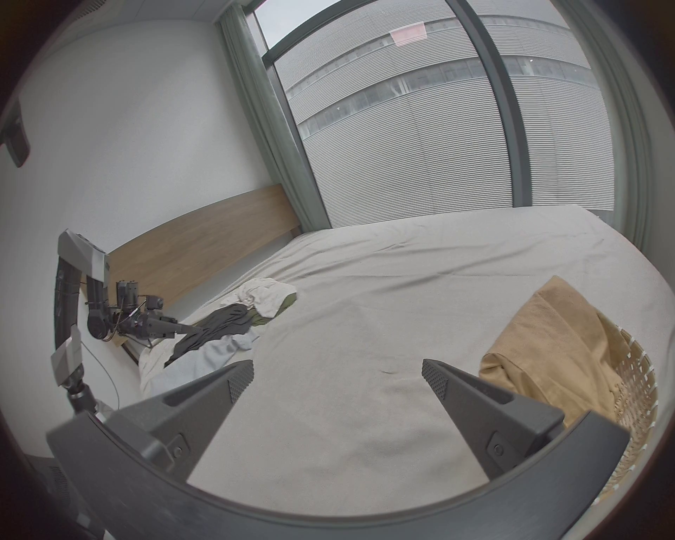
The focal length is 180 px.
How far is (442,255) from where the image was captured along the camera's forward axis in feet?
1.77

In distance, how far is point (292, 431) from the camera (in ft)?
0.76

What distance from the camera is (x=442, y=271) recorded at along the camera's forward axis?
467 millimetres

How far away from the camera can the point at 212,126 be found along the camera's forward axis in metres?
0.94

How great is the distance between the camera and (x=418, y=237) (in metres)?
0.74

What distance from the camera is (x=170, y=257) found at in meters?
0.76

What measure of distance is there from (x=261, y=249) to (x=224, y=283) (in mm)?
375

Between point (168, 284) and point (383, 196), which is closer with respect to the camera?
point (168, 284)

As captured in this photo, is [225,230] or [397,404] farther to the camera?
[225,230]

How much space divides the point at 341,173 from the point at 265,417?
1416mm

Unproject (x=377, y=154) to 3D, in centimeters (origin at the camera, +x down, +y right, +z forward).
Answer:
(-77.4, 27.0, 107.1)

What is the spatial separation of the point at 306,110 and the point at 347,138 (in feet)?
1.41

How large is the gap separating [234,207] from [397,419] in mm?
1309

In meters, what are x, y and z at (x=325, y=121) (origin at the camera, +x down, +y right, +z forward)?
(-1.092, -0.086, 1.101)

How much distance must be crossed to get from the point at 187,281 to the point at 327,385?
964 millimetres

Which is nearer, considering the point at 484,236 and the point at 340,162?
the point at 484,236

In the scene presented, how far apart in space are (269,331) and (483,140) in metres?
1.41

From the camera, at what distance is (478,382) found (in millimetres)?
55

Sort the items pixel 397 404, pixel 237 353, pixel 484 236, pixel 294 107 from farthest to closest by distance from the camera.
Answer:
pixel 294 107 → pixel 484 236 → pixel 237 353 → pixel 397 404

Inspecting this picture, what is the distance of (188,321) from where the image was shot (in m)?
0.70

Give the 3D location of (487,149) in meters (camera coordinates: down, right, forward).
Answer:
(-0.696, 0.868, 0.736)

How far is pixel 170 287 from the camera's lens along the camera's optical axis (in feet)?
2.45

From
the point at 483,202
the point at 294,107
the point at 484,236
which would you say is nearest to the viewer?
the point at 484,236
